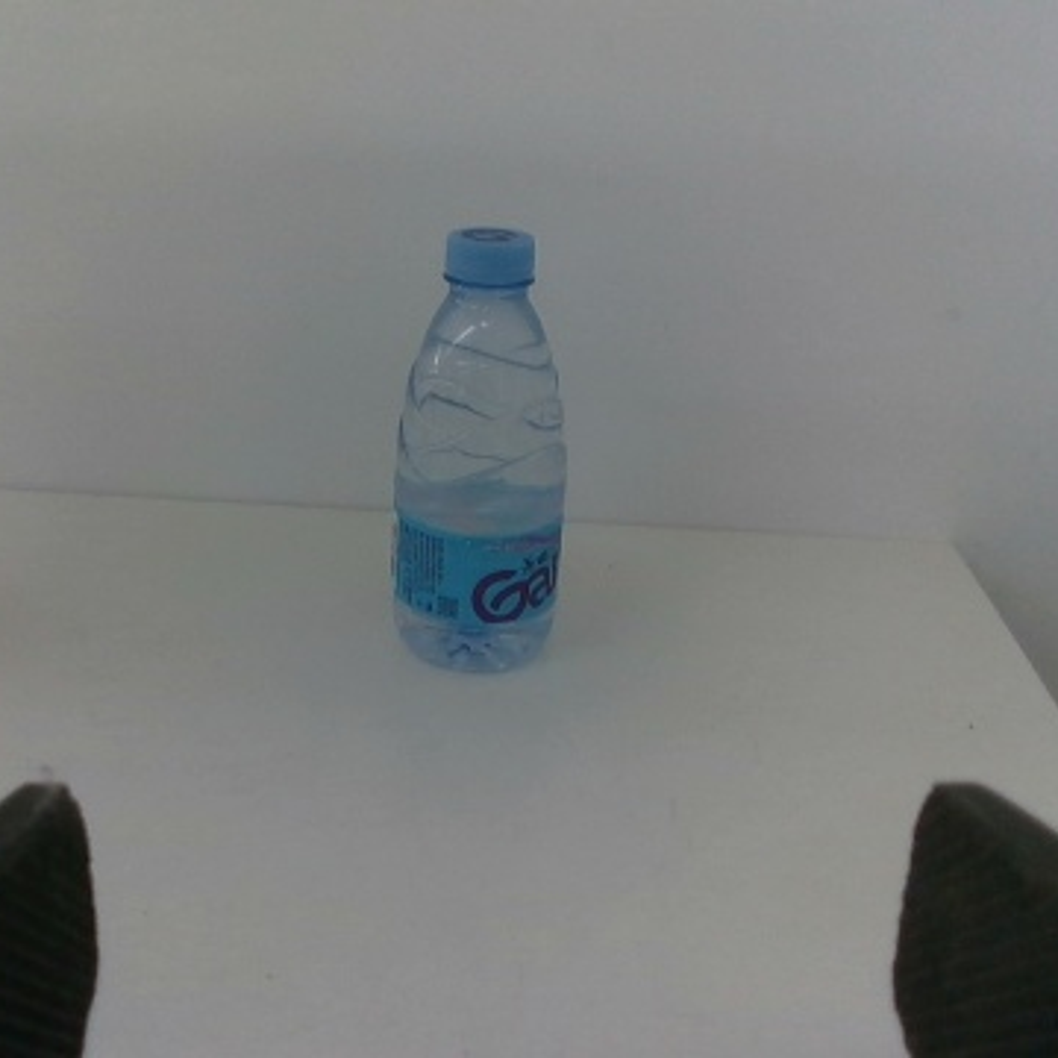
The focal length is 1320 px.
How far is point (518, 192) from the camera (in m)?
0.584
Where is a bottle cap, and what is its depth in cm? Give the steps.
Pixel: (492, 251)
Endpoints: (448, 257), (533, 257)
Apparent size = 533 − 448 = 85 px
Real size ≈ 3.0 cm
Distance from the camera = focal length × real size / apparent size = 1320 × 3.0 / 85 = 46.6 cm
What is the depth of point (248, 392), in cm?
63.2
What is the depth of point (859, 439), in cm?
62.5
